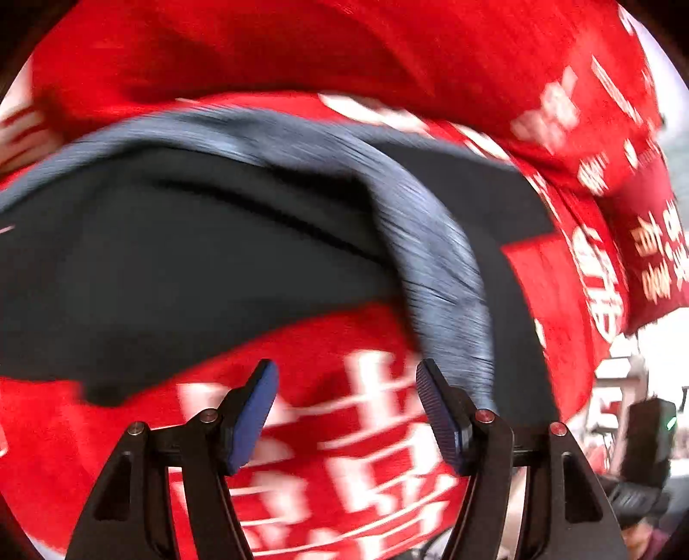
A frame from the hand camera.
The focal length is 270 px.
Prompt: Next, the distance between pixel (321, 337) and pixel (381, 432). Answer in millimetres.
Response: About 70 millimetres.

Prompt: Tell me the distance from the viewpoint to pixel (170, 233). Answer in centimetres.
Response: About 13.4 centimetres.

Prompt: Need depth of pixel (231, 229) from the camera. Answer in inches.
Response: About 5.8 inches.

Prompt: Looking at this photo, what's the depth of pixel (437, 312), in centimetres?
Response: About 16.2 centimetres.

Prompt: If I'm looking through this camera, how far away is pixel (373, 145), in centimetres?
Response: About 20.5 centimetres.

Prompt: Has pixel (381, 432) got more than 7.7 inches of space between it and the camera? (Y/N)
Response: N.

